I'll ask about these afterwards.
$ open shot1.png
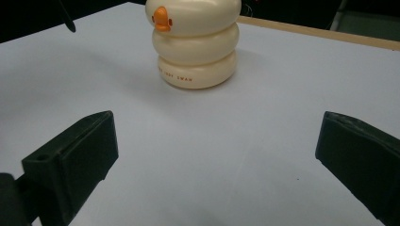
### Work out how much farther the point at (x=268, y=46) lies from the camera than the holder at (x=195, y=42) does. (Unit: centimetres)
11.7 cm

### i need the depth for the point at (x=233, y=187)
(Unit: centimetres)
15.5 cm

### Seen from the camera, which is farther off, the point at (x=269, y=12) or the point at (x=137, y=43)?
the point at (x=269, y=12)

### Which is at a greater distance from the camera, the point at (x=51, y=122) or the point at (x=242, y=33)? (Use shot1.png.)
the point at (x=242, y=33)

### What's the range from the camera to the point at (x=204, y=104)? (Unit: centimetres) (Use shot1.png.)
22.9 cm

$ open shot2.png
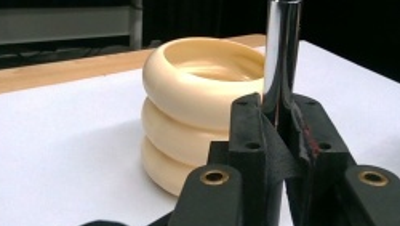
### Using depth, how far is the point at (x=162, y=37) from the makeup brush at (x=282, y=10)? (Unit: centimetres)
235.4 cm

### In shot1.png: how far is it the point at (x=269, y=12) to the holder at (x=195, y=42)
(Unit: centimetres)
166.2 cm

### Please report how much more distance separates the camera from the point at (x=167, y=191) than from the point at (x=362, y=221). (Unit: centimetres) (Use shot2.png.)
20.7 cm

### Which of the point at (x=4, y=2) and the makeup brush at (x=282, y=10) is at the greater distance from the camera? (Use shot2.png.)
the point at (x=4, y=2)

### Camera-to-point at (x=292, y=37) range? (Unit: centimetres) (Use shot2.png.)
9.1 cm

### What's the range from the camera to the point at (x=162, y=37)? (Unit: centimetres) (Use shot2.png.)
237.5 cm

